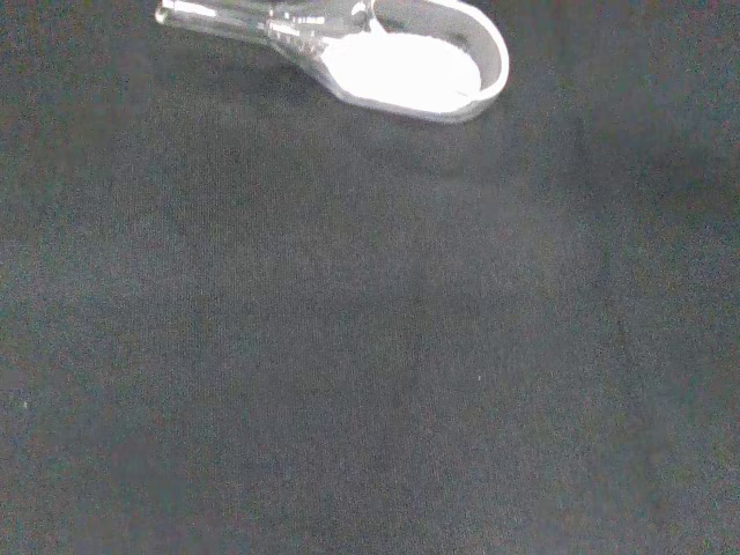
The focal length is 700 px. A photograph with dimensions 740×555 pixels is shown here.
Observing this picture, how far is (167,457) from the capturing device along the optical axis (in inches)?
6.96

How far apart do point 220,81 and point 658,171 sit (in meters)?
0.14

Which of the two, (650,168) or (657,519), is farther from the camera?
(650,168)

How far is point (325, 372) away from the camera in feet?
0.62

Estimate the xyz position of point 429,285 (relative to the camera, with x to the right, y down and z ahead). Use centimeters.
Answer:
(1.6, 0.2, 20.1)

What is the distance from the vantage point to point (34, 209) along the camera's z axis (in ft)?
0.65

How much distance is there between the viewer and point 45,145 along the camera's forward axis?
0.670ft

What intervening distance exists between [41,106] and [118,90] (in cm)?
2.2

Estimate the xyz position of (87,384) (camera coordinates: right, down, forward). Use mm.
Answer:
(-73, 27, 181)

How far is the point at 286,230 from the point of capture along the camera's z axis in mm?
202

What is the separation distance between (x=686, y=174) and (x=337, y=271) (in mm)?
115

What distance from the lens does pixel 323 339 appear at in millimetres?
192

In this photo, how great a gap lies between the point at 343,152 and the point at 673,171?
103 millimetres

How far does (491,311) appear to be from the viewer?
0.20 m

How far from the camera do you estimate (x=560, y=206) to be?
0.21 metres

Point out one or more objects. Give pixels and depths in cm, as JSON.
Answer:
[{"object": "weighing funnel", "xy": [406, 65], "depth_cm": 22.2}]

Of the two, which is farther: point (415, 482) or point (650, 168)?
point (650, 168)
